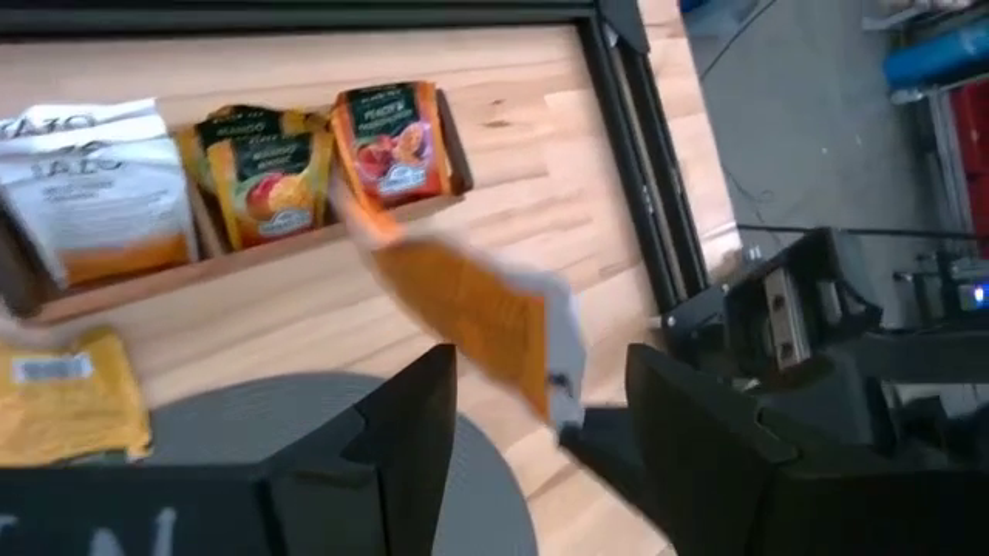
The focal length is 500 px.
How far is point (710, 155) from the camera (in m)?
0.602
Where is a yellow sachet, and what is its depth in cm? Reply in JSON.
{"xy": [73, 414], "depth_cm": 25.1}
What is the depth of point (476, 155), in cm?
41.2
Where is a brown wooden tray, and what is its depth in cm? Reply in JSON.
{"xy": [42, 306], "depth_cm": 21.9}
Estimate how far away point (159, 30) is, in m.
0.288
